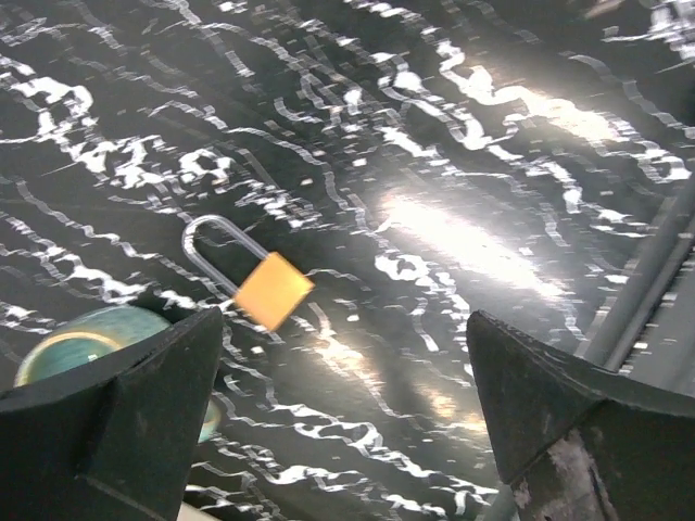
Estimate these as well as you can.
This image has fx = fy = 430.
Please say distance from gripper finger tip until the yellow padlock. The gap from the gripper tips to the yellow padlock is around 21.9 centimetres.
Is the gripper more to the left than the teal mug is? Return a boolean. False
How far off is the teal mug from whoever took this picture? The image puts the teal mug at a depth of 29.3 centimetres.
